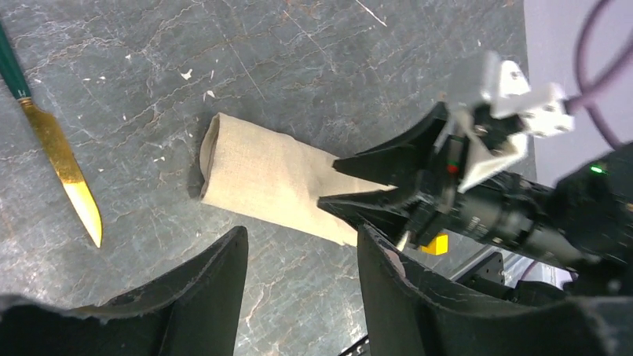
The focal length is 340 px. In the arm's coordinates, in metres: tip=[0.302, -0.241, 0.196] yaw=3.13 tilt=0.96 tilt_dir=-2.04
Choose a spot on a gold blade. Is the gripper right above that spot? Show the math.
Gold blade: at (44, 123)
Going straight down, the gripper lands at: (193, 201)
Gap right in the image ~ -0.106 m
Gap up in the image ~ 0.063 m
Image right, in the arm's axes = (cos(yaw), sin(yaw)) = (cos(3.13), sin(3.13)) = (-1.000, 0.012)
Image up, in the arm's axes = (-sin(yaw), cos(yaw)) = (-0.012, -1.000)
Move = gap right * image right + gap up * image up = -0.106 * (-1.000, 0.012) + 0.063 * (-0.012, -1.000) = (0.105, -0.064) m
Target = tip + move = (0.302, -0.241) + (0.105, -0.064) = (0.407, -0.305) m
Distance to move = sqrt(0.105**2 + (-0.064)**2) = 0.123 m
Lined up (within 0.02 m)? 0.123 >= 0.02, so no
